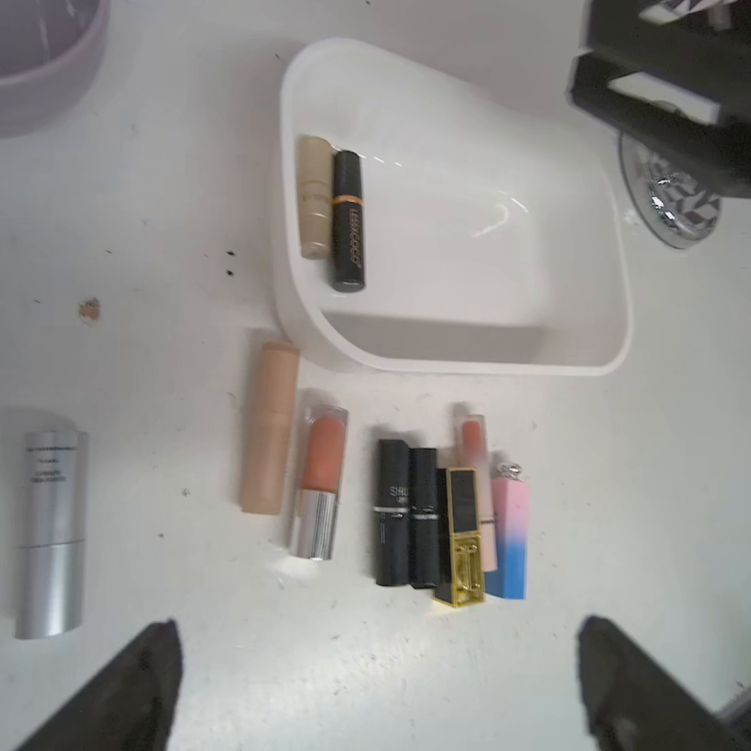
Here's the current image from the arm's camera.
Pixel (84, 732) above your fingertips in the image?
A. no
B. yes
A.
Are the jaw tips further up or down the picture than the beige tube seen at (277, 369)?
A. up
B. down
B.
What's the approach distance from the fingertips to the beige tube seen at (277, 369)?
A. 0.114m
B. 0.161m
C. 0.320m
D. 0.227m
B.
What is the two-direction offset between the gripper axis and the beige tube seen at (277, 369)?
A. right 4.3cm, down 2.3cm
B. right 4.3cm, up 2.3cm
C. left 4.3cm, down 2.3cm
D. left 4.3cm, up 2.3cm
C.
